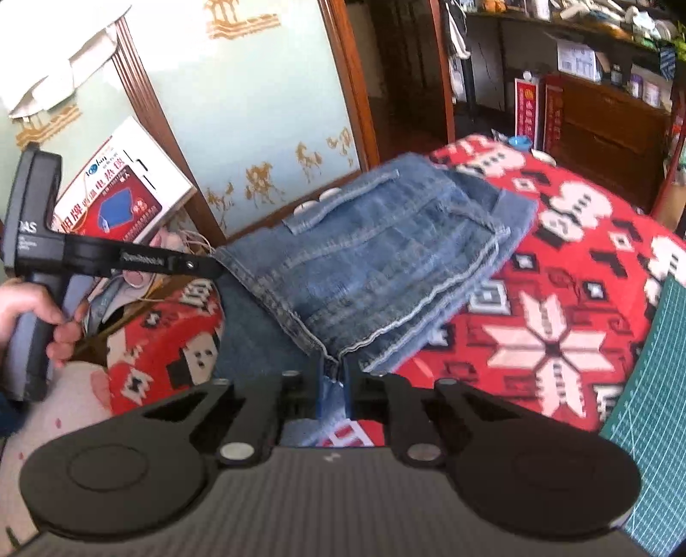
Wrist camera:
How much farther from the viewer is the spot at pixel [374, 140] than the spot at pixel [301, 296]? 106cm
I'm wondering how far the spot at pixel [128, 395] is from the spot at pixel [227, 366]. 12cm
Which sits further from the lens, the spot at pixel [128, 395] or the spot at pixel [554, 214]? the spot at pixel [554, 214]
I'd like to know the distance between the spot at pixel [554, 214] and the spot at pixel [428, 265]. 18cm
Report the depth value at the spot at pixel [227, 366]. 20cm
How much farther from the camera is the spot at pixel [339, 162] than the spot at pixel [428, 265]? 109cm
